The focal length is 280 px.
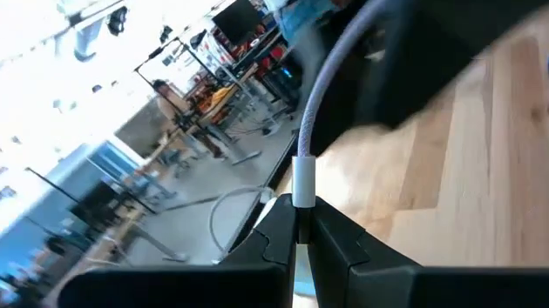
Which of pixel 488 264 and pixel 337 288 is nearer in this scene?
pixel 337 288

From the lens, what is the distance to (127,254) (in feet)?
10.677

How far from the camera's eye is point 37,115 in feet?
11.926

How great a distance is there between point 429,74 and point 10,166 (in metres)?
4.617

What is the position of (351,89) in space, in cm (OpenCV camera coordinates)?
(4.1, -3.5, 15.0)

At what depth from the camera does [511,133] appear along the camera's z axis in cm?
28.3

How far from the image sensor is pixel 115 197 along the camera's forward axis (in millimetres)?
3602

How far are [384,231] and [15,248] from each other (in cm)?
434.0

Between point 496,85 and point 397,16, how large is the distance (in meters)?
0.349

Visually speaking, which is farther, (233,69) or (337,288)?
(233,69)

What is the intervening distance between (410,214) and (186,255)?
334.9cm

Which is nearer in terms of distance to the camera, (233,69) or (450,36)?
(450,36)

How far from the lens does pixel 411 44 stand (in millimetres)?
91

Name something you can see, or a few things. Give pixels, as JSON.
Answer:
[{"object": "cord", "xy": [330, 75]}]

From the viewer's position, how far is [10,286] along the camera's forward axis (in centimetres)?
299.6

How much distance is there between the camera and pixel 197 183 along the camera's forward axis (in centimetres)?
509.3

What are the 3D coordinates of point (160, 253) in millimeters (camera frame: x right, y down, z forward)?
(-1421, 1247, 3507)

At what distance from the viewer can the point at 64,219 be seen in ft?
11.149
